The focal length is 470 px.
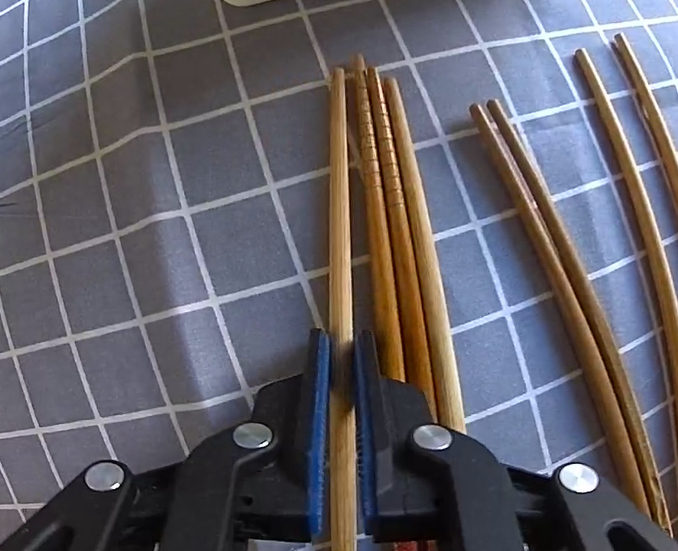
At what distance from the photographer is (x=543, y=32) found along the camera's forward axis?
0.451 feet

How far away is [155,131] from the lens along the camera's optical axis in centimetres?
13.3

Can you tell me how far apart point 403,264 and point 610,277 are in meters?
0.07

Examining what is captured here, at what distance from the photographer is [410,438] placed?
0.08 metres

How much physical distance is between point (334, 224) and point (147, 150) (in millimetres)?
63

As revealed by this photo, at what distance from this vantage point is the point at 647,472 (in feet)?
0.42

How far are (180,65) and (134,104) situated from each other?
2.0cm

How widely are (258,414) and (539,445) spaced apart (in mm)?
91

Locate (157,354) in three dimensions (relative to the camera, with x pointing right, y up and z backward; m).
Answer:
(-0.053, -0.024, -0.131)

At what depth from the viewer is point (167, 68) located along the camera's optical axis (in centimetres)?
13.4

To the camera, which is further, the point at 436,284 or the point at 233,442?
the point at 436,284

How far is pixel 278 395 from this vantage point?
10.0 cm

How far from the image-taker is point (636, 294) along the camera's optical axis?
0.14 metres

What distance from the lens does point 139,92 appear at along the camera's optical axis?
13.4 cm

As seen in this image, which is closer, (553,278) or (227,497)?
(227,497)

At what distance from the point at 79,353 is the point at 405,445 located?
0.10 m

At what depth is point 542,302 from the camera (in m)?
0.13

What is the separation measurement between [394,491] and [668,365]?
0.12 meters

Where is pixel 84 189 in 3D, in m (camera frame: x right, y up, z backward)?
(-0.081, 0.026, -0.132)

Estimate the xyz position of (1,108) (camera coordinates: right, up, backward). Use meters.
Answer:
(-0.125, 0.058, -0.133)
